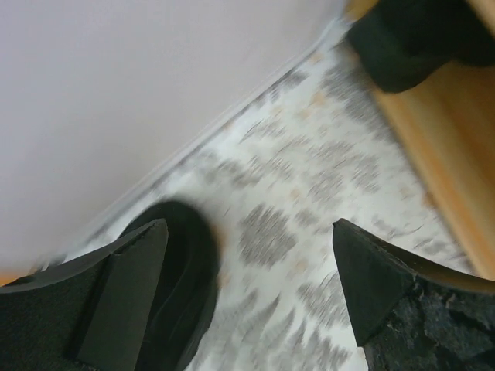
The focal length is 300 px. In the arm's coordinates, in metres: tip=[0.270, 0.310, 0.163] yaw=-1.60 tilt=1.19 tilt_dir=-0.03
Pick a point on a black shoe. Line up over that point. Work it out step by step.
Black shoe: at (403, 39)
Spot straight below the gripper: (250, 257)
Gap right in the image ≈ 0.144 m
Gap up in the image ≈ 0.190 m
Image right, in the arm's axes = (cos(yaw), sin(yaw)) = (cos(-1.60), sin(-1.60)) = (-0.029, -1.000)
Image up, in the arm's axes = (-sin(yaw), cos(yaw)) = (1.000, -0.029)
Move = gap right × image right + gap up × image up = 0.144 × (-0.029, -1.000) + 0.190 × (1.000, -0.029) = (0.186, -0.150) m
New position = tip + move = (0.270, 0.310) + (0.186, -0.150) = (0.456, 0.160) m
Distance to move = √(0.186² + (-0.150)²) = 0.239 m
Lined up before moving (within 0.02 m)? 0.239 ≥ 0.02, so no
